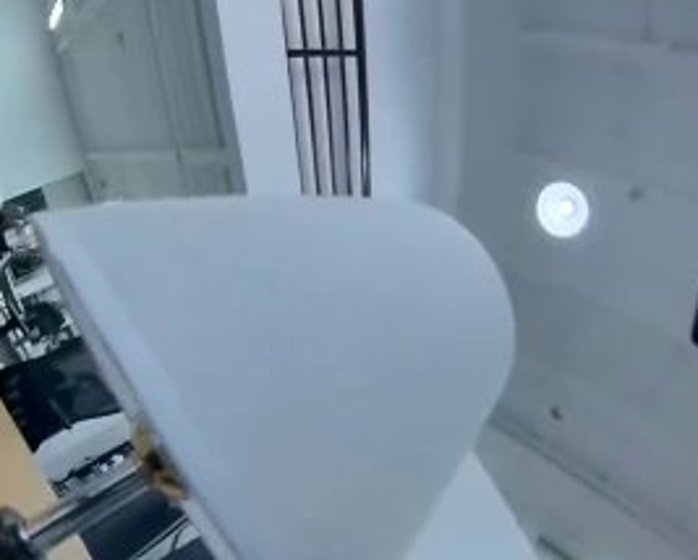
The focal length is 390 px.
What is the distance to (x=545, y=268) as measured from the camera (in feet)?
12.18

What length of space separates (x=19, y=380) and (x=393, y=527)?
2099 mm

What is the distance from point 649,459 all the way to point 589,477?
2.548 ft

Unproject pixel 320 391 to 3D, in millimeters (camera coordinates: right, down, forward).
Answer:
(-7, 29, 99)

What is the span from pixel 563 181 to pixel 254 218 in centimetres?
386.0

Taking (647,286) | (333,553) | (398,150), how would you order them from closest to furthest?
(333,553) → (647,286) → (398,150)

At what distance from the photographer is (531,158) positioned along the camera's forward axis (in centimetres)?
352.5

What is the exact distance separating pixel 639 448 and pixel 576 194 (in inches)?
99.32

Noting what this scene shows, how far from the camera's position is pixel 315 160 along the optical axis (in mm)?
3366

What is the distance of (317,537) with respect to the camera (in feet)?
0.27

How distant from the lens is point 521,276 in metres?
3.90

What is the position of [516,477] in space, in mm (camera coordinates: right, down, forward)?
(2212, 2375, 4415)

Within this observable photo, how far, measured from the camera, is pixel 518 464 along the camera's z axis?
437.3 centimetres

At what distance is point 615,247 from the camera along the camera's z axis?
3188 millimetres

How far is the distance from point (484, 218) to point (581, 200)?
96.0cm

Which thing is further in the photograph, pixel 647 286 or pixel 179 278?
pixel 647 286

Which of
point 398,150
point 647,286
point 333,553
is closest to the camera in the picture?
point 333,553

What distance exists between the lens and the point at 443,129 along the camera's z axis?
4023 millimetres

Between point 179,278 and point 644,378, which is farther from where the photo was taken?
point 644,378

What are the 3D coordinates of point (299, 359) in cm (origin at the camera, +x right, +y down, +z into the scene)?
(-1.3, 2.0, 10.0)

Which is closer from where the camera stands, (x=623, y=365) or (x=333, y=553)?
(x=333, y=553)

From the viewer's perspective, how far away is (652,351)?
3108 millimetres

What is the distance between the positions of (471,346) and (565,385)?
14.420 feet
